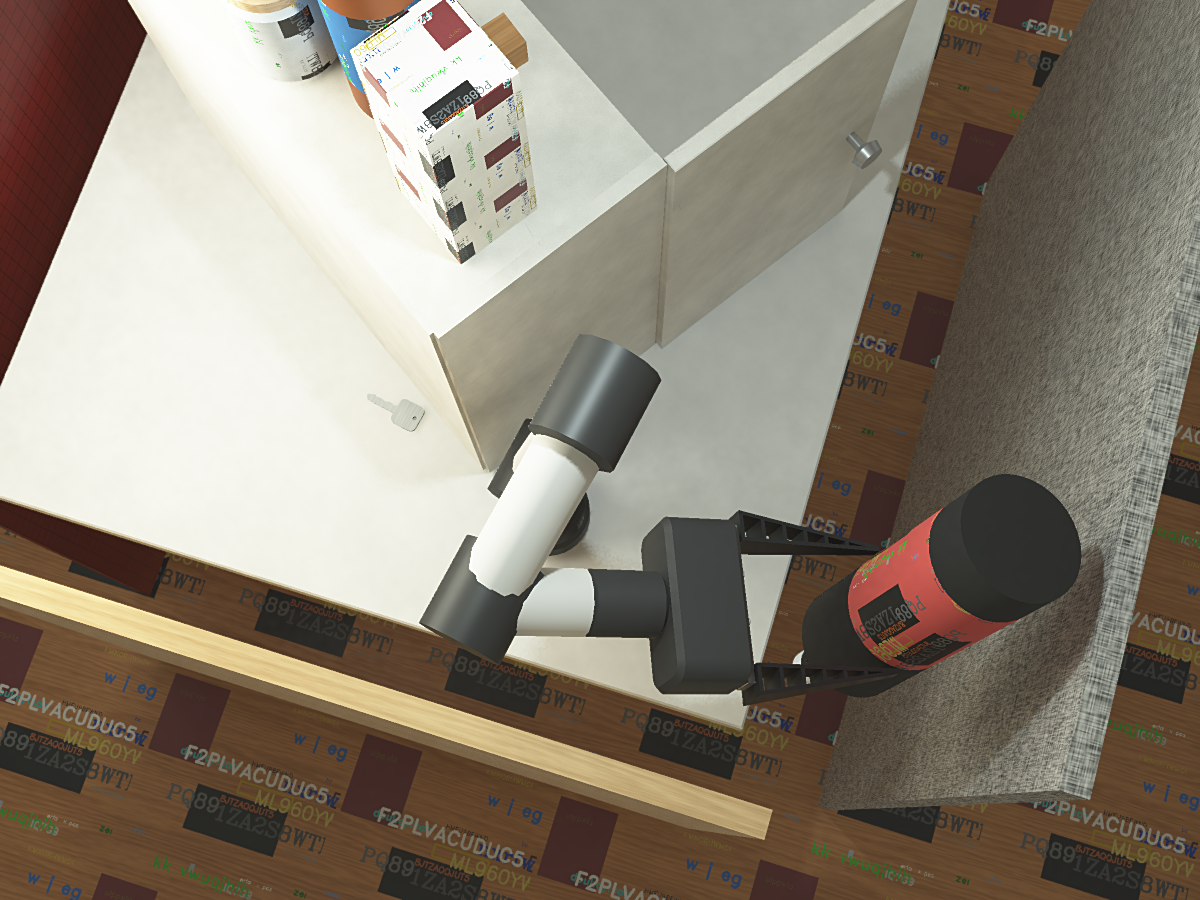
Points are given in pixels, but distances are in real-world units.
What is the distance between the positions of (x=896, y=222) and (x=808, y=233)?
3.005 ft

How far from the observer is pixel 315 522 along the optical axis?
4.780ft

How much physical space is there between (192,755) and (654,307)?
3.884ft

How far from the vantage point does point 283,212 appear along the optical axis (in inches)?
56.35

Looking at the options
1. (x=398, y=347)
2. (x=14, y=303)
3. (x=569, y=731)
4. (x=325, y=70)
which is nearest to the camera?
(x=325, y=70)

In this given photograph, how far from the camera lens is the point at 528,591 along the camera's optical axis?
994mm

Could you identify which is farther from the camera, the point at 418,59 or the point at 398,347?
the point at 398,347

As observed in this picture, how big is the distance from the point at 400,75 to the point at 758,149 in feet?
1.23

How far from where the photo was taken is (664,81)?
155.9 cm

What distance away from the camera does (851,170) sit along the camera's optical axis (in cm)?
141.7

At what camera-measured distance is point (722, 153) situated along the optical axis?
44.08 inches

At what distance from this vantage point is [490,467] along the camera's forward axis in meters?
1.45

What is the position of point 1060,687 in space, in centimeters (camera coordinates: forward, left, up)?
(104.4, -31.4, -16.2)

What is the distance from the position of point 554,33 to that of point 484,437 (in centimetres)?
47.8

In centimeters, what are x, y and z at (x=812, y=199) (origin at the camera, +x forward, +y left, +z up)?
(140.8, -19.6, 23.1)

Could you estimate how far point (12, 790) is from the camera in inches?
86.33

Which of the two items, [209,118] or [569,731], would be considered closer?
[209,118]
